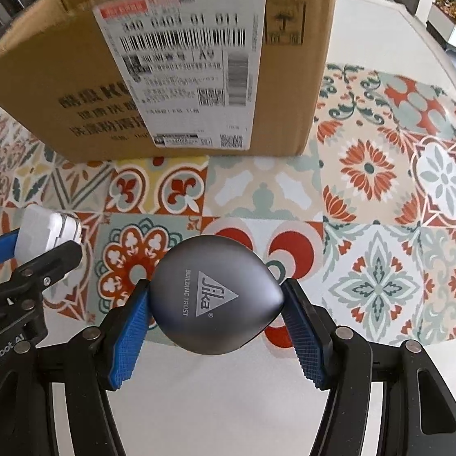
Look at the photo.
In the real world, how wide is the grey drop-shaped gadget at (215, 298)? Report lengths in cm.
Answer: Approx. 5.1 centimeters.
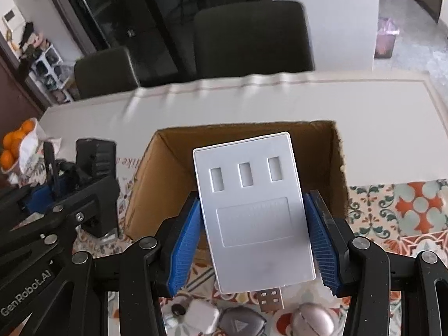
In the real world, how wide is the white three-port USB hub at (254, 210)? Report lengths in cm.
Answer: Approx. 4.7 centimeters.
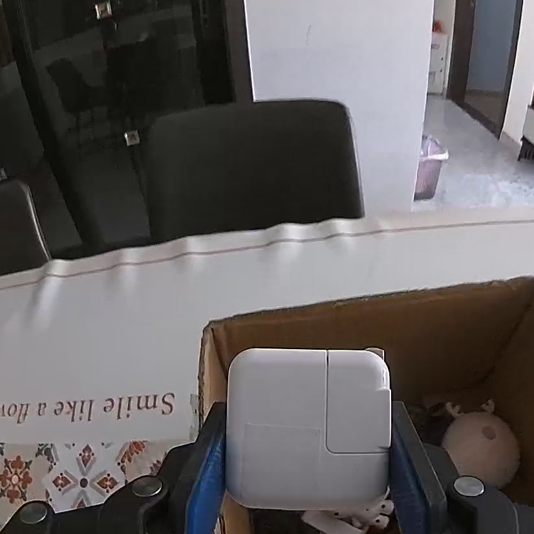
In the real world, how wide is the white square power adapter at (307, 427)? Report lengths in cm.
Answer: Approx. 4.2 centimeters.
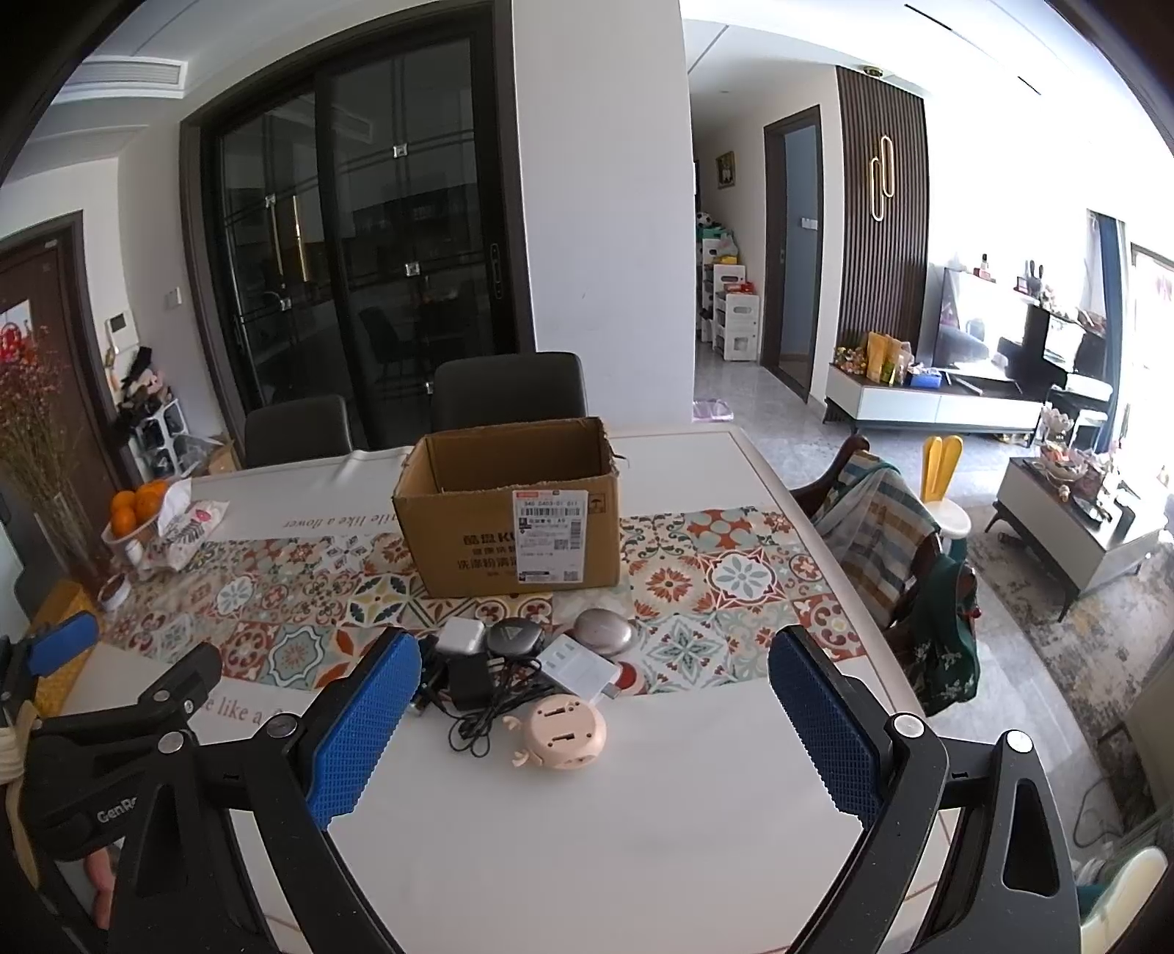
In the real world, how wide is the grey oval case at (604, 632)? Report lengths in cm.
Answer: Approx. 6.4 centimeters.
